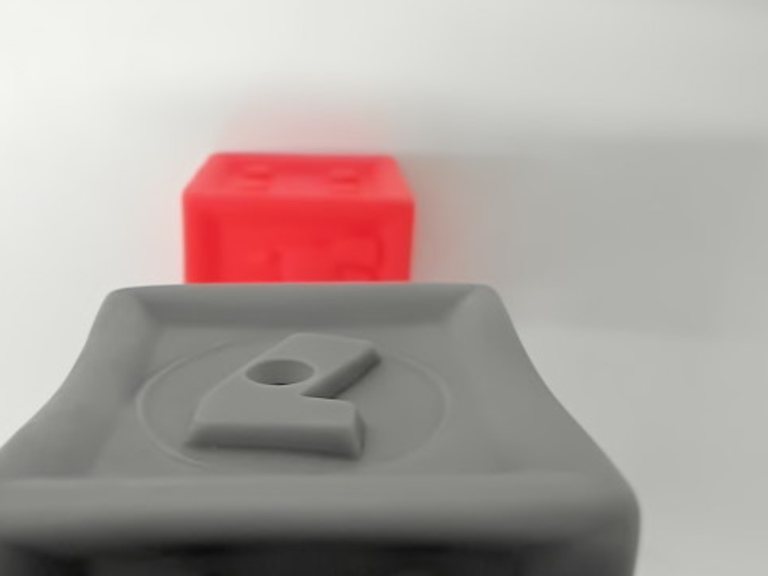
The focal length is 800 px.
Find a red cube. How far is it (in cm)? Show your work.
Pixel: (269, 217)
Endpoints: (185, 217), (412, 217)
Size in pixels = 412 - 185 = 227 px
Physical size ≈ 5.3 cm
Depth = focal length × physical size / size in pixels = 800 × 5.3 / 227 = 18.7 cm
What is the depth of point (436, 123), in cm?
23.0
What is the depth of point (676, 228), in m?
0.238
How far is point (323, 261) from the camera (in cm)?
18.9
